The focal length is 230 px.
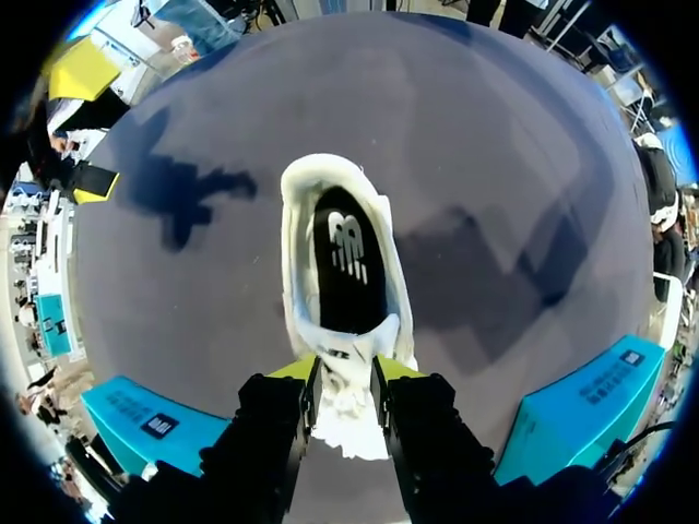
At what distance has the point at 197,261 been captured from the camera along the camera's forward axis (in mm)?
244

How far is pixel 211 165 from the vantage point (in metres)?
0.239

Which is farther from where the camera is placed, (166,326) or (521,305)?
(166,326)

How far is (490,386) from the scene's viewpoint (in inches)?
8.56

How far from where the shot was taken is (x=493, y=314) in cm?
21.5

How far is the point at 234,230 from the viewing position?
238mm

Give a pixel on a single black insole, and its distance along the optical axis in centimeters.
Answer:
(347, 263), 18.9 centimeters

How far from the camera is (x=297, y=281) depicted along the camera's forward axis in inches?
6.13

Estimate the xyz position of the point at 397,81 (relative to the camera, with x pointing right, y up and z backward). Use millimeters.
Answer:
(61, 232, -214)

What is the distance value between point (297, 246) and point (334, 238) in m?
0.042

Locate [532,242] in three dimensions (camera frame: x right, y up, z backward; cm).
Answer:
(21.8, 2.9, -20.8)

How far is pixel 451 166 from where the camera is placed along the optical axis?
0.702 feet

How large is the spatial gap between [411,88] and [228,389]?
45.0 cm

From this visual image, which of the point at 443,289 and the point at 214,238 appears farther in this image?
the point at 214,238

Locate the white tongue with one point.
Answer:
[347, 399]

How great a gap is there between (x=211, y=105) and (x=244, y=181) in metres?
0.168

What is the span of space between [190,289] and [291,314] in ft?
0.641

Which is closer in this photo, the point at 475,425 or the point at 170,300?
the point at 475,425

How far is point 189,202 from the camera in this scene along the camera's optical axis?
243 millimetres
